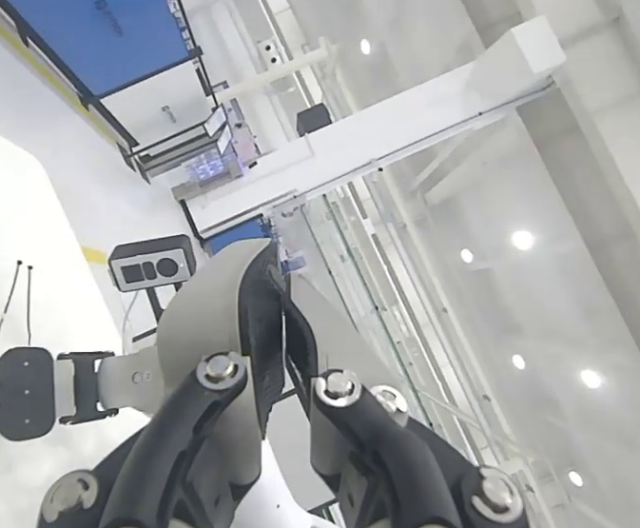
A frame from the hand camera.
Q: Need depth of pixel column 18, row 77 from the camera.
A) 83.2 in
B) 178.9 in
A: A
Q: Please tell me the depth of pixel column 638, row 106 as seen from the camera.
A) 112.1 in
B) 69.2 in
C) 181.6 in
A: A
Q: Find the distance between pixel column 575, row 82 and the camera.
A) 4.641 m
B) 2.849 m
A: B
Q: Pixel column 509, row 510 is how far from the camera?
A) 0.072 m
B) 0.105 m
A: A
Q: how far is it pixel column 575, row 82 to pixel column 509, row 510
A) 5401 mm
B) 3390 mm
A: B
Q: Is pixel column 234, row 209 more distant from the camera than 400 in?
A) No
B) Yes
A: A
